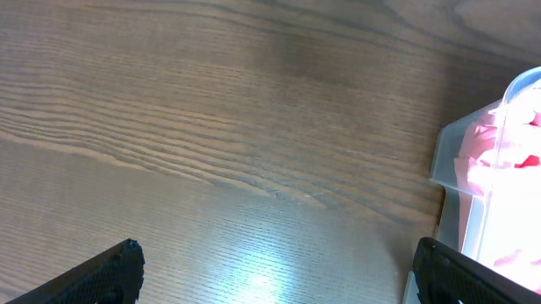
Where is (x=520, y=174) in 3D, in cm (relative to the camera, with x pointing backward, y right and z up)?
(-21.6, 19.2, -1.8)

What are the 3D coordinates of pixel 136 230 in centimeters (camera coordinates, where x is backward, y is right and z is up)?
(-35.0, -16.5, -9.7)

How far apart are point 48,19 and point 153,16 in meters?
0.147

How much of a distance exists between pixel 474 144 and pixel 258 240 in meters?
0.235

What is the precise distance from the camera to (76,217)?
1.176 ft

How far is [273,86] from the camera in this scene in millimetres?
340

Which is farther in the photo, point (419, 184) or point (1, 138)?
point (1, 138)

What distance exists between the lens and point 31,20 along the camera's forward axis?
0.377 meters

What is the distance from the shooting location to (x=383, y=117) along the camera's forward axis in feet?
1.066

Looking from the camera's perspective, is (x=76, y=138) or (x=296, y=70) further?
(x=76, y=138)

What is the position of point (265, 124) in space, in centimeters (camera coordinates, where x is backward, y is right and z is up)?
(-33.9, -0.6, 3.2)

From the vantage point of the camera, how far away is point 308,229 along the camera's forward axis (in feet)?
1.076

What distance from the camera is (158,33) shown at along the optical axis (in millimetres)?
358

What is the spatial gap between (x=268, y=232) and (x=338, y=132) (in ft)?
0.466

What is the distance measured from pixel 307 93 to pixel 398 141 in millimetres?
118

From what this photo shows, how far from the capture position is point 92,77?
1.196ft

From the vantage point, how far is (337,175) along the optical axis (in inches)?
12.89

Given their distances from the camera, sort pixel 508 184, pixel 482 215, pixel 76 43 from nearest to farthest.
pixel 482 215 < pixel 508 184 < pixel 76 43

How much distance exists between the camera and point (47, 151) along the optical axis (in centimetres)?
36.7

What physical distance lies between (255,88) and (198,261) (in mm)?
218

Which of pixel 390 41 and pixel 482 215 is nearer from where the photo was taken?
pixel 482 215

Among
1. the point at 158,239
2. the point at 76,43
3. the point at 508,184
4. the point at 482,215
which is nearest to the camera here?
the point at 482,215

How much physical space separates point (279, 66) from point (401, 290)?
0.960 feet
